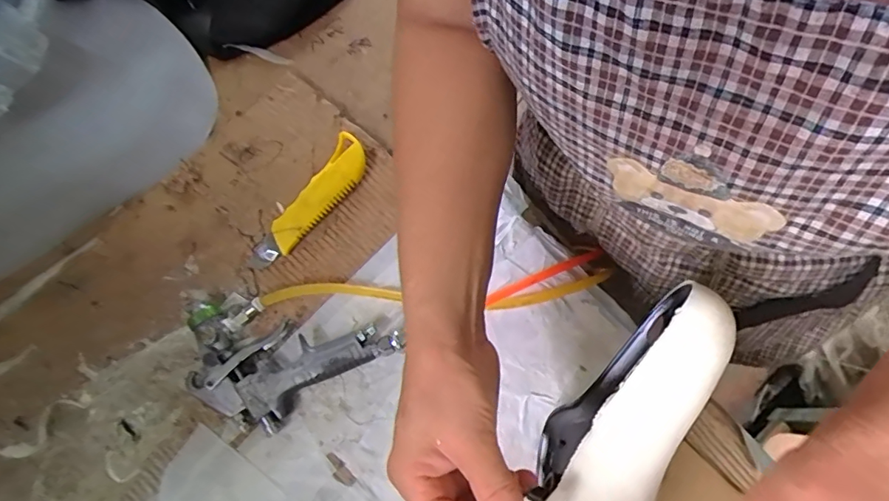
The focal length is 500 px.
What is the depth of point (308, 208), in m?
0.475
